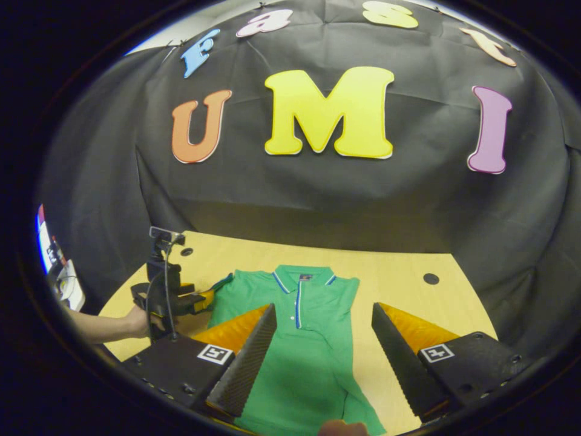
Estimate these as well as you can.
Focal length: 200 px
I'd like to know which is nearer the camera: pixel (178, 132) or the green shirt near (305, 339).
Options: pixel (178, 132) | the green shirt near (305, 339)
the green shirt near (305, 339)

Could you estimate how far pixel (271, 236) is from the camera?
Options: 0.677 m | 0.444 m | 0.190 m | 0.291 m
0.677 m

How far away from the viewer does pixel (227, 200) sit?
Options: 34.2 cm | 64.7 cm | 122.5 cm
64.7 cm

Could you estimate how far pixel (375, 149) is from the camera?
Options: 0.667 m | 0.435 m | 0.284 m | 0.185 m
0.435 m

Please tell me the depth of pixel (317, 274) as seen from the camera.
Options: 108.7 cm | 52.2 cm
52.2 cm

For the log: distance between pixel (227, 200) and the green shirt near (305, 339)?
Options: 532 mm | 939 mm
532 mm

